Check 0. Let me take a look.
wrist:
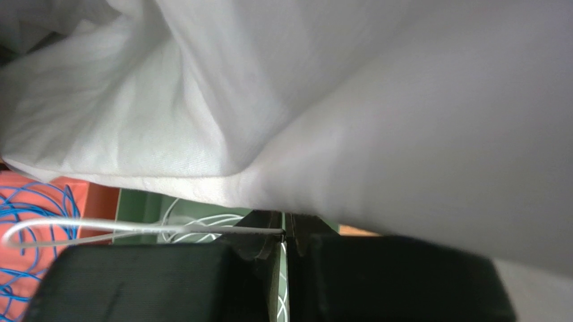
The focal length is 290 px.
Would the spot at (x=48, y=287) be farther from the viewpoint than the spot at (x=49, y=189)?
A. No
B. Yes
A.
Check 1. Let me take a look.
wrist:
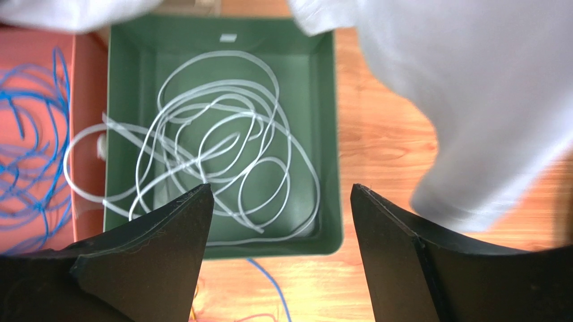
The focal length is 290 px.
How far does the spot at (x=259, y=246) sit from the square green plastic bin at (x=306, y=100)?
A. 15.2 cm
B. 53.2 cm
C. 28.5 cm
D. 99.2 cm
A.
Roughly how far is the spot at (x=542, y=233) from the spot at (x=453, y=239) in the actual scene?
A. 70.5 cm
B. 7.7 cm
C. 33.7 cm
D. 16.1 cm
C.
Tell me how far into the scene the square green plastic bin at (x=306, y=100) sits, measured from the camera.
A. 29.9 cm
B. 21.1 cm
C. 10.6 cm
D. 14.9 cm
A.
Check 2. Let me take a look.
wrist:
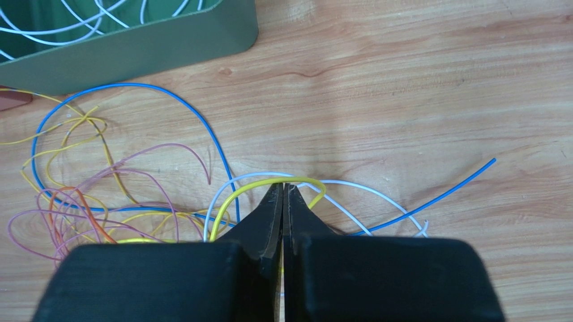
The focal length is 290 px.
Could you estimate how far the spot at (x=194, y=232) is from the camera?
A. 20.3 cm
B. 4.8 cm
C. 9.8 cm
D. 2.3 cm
A.
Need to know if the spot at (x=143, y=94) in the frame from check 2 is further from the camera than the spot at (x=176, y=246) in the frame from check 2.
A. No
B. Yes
B.
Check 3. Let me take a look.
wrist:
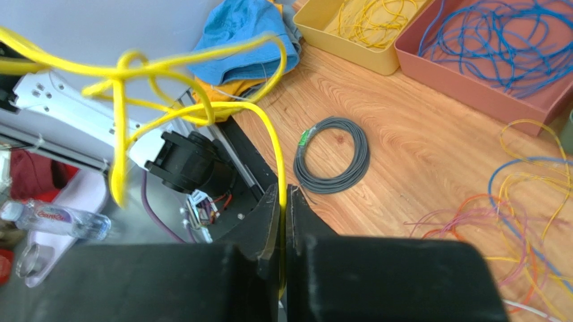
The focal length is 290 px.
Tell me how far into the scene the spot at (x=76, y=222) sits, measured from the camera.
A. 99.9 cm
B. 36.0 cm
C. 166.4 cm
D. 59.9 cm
D.
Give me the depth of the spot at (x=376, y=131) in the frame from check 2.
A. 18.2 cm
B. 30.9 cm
A.
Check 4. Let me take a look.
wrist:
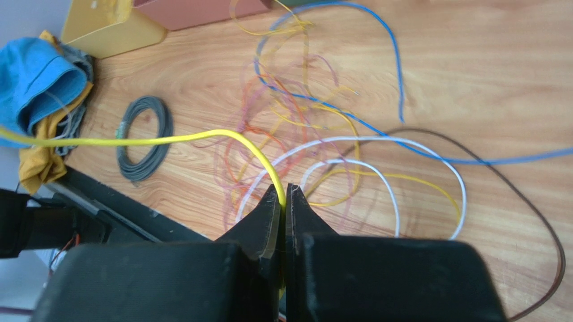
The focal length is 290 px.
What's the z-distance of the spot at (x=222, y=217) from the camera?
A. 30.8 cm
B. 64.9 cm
A.
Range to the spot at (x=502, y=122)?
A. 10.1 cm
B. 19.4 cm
B.
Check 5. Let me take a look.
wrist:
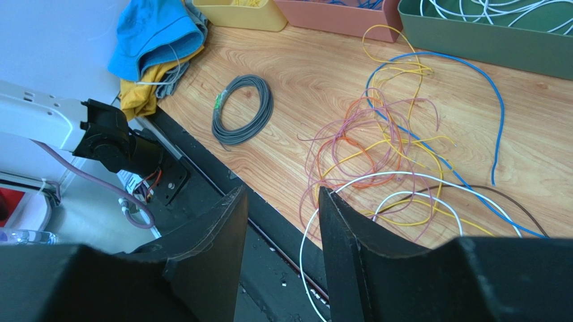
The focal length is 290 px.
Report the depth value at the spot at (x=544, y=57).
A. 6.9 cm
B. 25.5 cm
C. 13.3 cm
B.
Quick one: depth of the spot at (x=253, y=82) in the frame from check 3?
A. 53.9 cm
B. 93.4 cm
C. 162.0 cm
A.
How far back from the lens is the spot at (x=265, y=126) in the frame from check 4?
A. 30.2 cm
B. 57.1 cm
A.
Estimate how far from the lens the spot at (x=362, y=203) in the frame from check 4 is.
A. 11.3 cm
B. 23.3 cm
B.
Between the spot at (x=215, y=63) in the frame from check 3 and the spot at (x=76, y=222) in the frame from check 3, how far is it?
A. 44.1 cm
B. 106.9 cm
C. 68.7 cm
A.
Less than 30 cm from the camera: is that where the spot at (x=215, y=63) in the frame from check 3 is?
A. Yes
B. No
B.
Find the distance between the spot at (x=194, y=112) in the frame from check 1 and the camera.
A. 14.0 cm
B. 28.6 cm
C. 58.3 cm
B.
